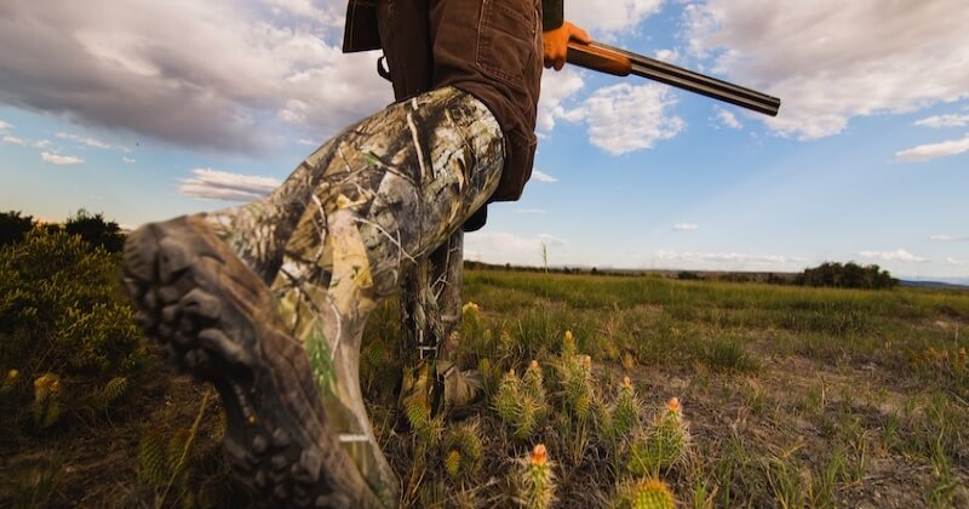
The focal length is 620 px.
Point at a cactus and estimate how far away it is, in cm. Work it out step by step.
Position in the image: (660, 442)
Endpoints: (638, 474), (680, 407)
Span in the image = √((680 - 638)² + (474 - 407)²) = 79 px
Physical span ≈ 11.6 cm
Distance from the camera = focal length × physical span / span in the image = 620 × 11.6 / 79 = 91.0 cm
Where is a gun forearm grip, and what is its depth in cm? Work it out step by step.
Position in the image: (598, 58)
Endpoints: (568, 50), (631, 69)
Span in the image = √((631 - 568)² + (69 - 50)²) = 66 px
Physical span ≈ 19.0 cm
Distance from the camera = focal length × physical span / span in the image = 620 × 19.0 / 66 = 178.5 cm
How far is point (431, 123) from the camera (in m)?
0.814
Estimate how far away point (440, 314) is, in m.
1.152
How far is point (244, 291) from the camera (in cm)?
65.8
